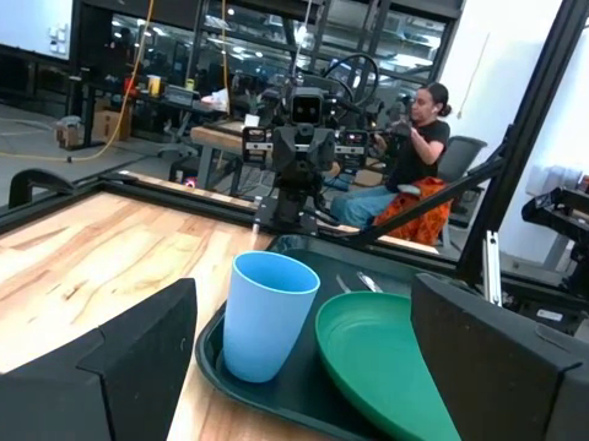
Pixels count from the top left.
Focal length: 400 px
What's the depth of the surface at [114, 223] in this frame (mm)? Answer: Roughly 631 millimeters.
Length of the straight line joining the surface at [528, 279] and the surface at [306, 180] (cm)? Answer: Estimated: 48.2 centimeters.
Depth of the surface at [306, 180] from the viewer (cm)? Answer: It's 74.4 centimeters away.
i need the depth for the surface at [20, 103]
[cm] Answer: About 511.9 centimeters from the camera.
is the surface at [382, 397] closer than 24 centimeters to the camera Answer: No
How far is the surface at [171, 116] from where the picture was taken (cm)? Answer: It's about 548.1 centimeters away.
